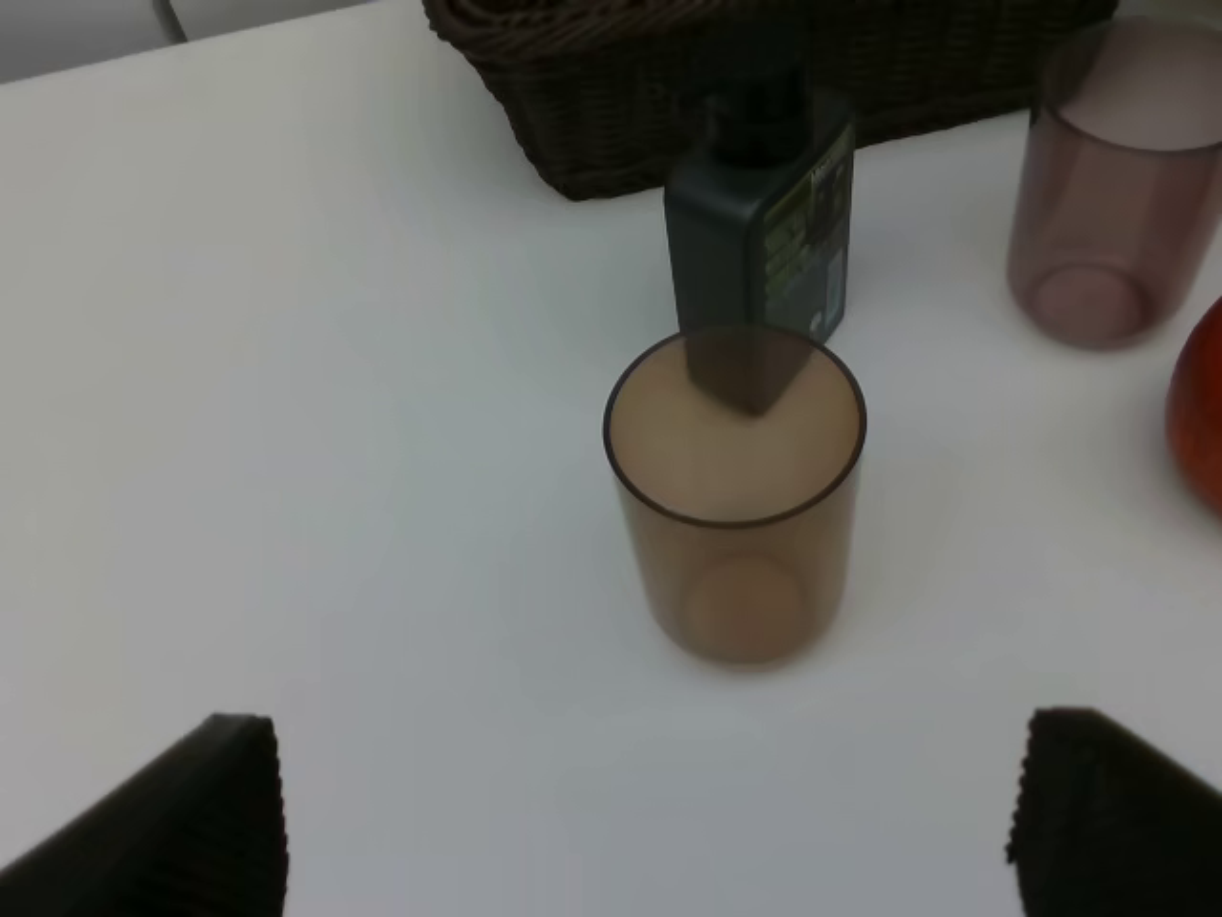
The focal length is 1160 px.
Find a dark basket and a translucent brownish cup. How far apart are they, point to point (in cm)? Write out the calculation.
Dark basket: pixel (587, 75), depth ≈ 46.0 cm
Translucent brownish cup: pixel (732, 425), depth ≈ 36.7 cm
Gap in the image plane ≈ 14.8 cm
Depth gap = 46.0 − 36.7 = 9.3 cm
Distance = √(gap in the image plane² + depth gap²) = √(14.8² + 9.3²) = 17.5 cm
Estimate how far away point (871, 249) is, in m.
0.48
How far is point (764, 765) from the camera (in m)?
0.36
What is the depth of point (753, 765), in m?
0.36
